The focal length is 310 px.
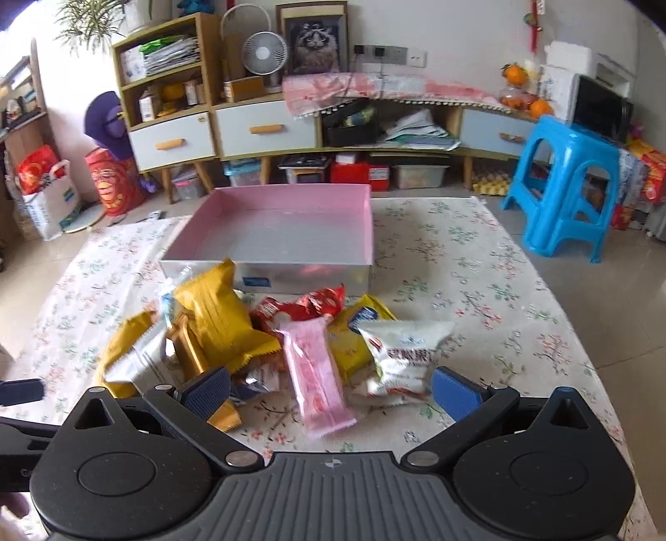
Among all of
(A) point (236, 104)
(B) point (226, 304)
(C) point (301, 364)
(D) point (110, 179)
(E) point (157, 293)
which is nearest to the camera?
(C) point (301, 364)

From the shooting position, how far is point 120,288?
36.9 cm

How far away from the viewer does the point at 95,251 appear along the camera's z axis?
0.442m

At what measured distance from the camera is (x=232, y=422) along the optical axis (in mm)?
220

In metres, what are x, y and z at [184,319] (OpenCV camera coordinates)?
(-0.132, 0.022, 0.250)

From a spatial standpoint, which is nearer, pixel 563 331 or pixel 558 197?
pixel 563 331

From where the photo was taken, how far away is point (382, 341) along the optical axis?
0.233m

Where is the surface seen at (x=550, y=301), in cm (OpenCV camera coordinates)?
(27.3, 0.9, 32.3)

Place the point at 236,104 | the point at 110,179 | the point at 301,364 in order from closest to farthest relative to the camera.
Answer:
the point at 301,364 → the point at 236,104 → the point at 110,179

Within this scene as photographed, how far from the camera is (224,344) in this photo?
24.4 centimetres

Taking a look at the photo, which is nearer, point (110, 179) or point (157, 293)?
point (157, 293)

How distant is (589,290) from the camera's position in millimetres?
791

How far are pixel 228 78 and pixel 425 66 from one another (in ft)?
2.689

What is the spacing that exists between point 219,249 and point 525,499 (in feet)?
1.407

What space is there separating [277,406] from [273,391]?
1.6cm

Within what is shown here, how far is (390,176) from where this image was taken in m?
1.190

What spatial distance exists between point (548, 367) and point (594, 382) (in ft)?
0.212

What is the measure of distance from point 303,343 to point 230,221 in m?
0.296

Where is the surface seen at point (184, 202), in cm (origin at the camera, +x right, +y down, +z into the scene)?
(-65.8, -40.3, 120.2)

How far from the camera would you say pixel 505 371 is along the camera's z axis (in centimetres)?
26.2

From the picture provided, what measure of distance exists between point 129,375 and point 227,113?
40.80 inches

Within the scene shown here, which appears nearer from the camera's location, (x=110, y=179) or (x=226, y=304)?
(x=226, y=304)

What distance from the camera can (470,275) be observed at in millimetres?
363
